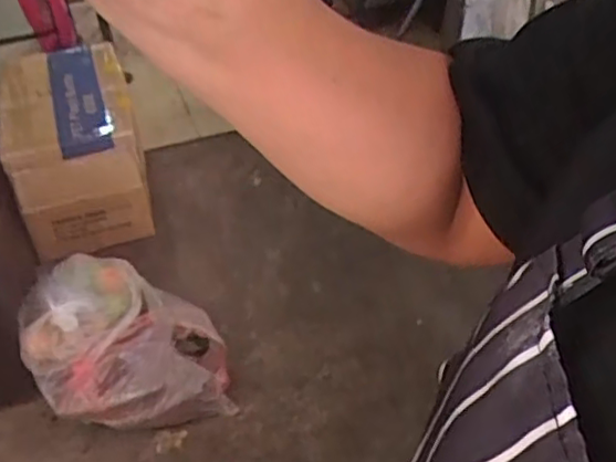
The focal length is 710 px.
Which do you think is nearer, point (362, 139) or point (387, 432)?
point (362, 139)

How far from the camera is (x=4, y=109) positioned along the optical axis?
1.855m

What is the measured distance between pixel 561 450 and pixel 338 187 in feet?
0.480

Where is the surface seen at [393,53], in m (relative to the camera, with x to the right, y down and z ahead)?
(0.036, -0.076, 0.306)

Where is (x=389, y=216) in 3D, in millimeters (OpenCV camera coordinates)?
(38, -7, 328)

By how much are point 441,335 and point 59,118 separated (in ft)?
3.139

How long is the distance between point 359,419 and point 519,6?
152.1cm

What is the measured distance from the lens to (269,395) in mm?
1531

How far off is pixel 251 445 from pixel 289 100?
4.106 ft

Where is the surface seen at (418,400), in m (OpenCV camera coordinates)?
(0.229, 0.352, 1.482)

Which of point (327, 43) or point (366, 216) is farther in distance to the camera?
point (366, 216)

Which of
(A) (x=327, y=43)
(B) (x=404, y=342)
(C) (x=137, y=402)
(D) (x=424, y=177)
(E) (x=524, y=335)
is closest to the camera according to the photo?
(E) (x=524, y=335)

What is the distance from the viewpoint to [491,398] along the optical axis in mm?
228

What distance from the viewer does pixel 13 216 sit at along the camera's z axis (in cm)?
163.8

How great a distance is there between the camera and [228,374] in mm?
1522

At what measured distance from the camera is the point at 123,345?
1361mm

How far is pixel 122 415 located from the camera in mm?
1390

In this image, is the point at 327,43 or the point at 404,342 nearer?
the point at 327,43

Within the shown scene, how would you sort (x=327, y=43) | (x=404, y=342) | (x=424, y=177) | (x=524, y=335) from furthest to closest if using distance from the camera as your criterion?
(x=404, y=342)
(x=424, y=177)
(x=327, y=43)
(x=524, y=335)

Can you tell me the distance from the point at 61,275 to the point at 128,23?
4.173 ft

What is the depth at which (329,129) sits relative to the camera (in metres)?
0.278

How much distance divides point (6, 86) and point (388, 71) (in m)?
1.820

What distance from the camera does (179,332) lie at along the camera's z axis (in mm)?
1447
